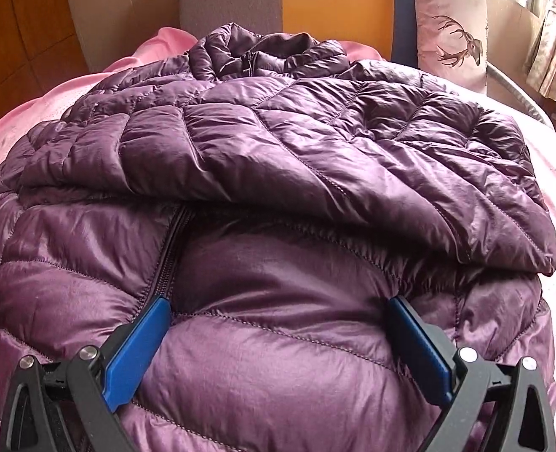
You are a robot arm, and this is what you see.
(1) hey which is further back, the spot at pixel (x=95, y=351) or the spot at pixel (x=223, y=278)
Solution: The spot at pixel (x=223, y=278)
(2) I'm checking: the spot at pixel (x=454, y=287) further than 210 millimeters from the camera?
Solution: No
(3) What's the depth of the spot at pixel (x=257, y=241) in this frame?
Solution: About 112 millimeters
